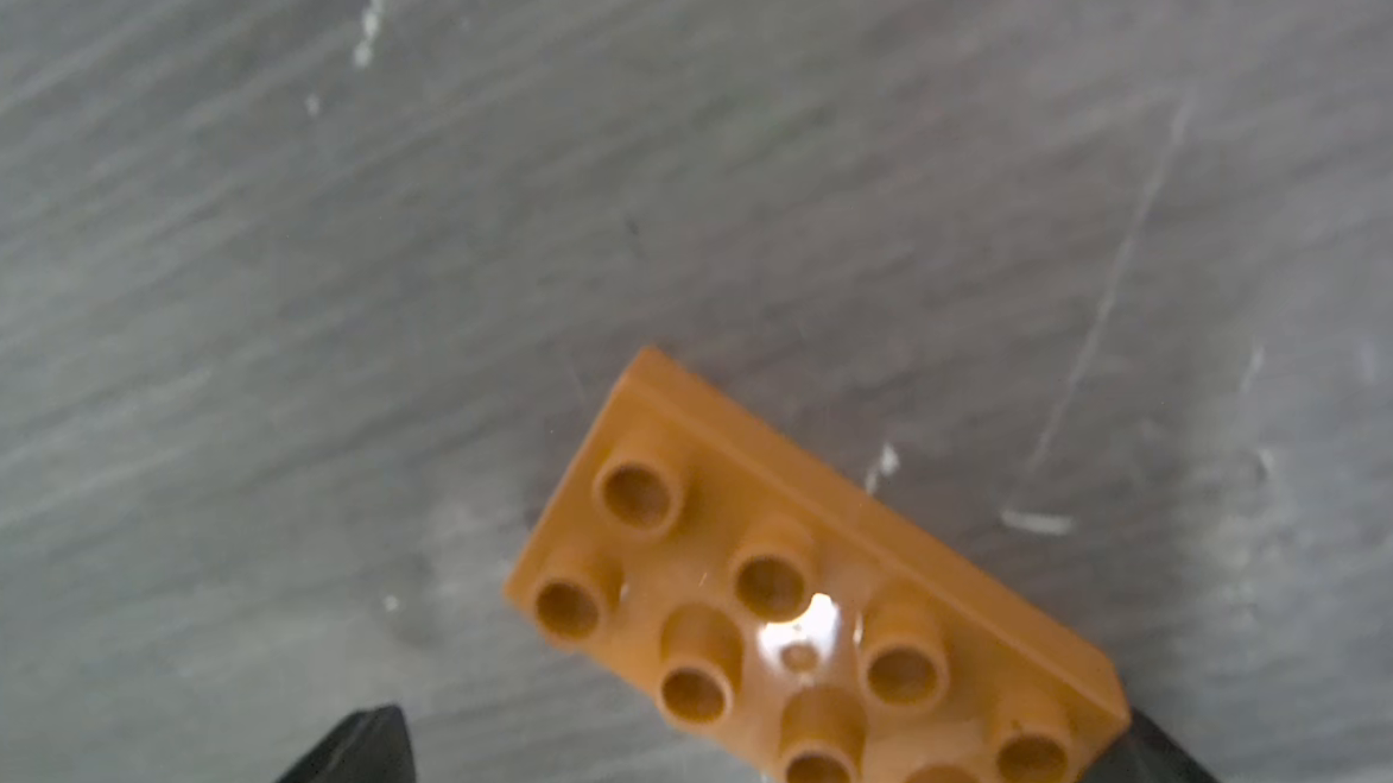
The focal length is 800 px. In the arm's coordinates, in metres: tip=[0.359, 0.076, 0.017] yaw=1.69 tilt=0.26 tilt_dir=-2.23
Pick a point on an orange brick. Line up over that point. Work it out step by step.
Orange brick: at (814, 636)
Going straight down, the gripper lands at: (777, 747)
Gap right in the image ≈ 0.004 m
Gap up in the image ≈ 0.019 m
Image right, in the arm's axes = (cos(yaw), sin(yaw)) = (cos(1.69), sin(1.69)) = (-0.119, 0.993)
Image up, in the arm's axes = (-sin(yaw), cos(yaw)) = (-0.993, -0.119)
Move = gap right * image right + gap up * image up = 0.004 * (-0.119, 0.993) + 0.019 * (-0.993, -0.119) = (-0.019, 0.002) m
Goal = tip + move = (0.359, 0.076) + (-0.019, 0.002) = (0.340, 0.078) m
Length of the move = sqrt((-0.019)^2 + 0.002^2) = 0.019 m
Lined up to begin with (within 0.02 m)? 0.019 < 0.02, so yes
